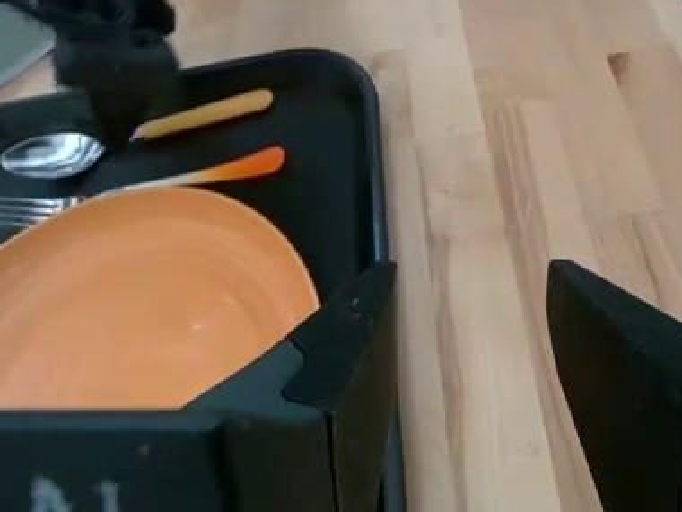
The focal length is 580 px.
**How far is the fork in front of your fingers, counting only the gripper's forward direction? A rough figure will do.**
Approximately 279 millimetres.

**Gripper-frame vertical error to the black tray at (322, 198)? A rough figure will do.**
Down 73 millimetres.

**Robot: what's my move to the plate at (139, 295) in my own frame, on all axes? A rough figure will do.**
Left 177 millimetres, then down 118 millimetres, then forward 203 millimetres.

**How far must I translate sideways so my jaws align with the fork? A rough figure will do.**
Left 304 millimetres.

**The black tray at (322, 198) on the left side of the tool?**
Yep.

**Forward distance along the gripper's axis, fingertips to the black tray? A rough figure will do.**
Approximately 247 millimetres.

